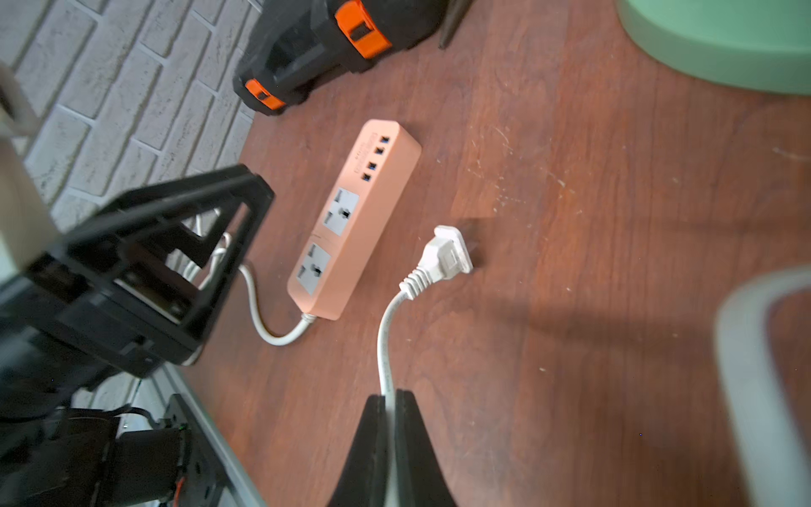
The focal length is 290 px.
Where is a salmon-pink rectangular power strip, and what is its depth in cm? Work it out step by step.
Location: (378, 167)
Edges: (305, 313), (399, 124)
Apparent size = sqrt((399 - 305)^2 + (313 - 124)^2) = 211 px
True size: about 15.4 cm
Distance = focal length * true size / apparent size = 290 * 15.4 / 211 = 21.2 cm
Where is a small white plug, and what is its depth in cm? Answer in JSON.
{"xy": [446, 257], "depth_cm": 15.9}
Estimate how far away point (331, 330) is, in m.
0.244
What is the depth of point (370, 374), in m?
0.203
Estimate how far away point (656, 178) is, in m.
0.130
